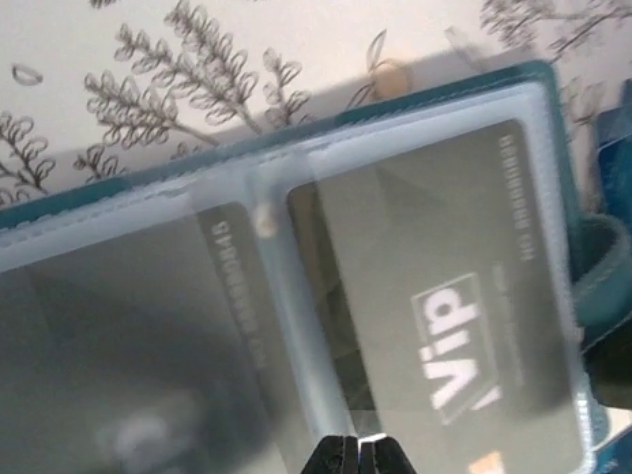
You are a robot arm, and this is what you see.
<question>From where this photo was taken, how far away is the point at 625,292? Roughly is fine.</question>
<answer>14 cm</answer>
